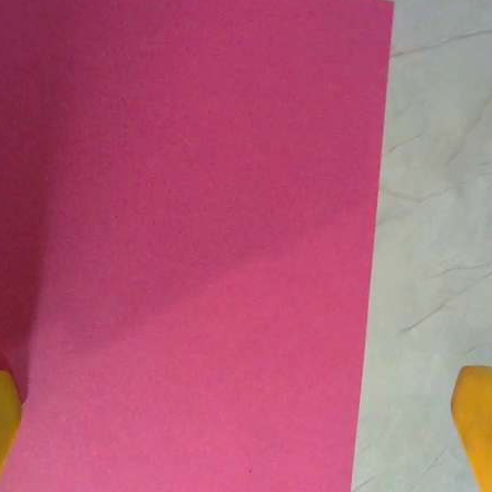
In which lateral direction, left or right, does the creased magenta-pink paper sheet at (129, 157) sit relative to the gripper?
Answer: Left
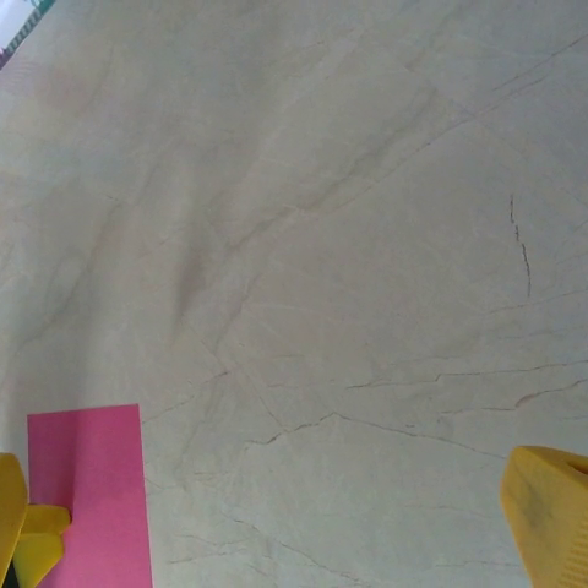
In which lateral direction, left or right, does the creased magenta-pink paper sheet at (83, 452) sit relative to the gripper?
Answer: Left
